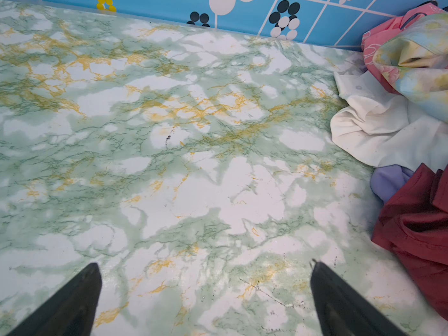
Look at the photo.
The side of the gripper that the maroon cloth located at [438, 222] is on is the right.
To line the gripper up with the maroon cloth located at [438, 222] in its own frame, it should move 11.0 in right and 3.8 in down.
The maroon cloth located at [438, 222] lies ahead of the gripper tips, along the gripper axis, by 5.0 in.
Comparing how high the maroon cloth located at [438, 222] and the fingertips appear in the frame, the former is higher.
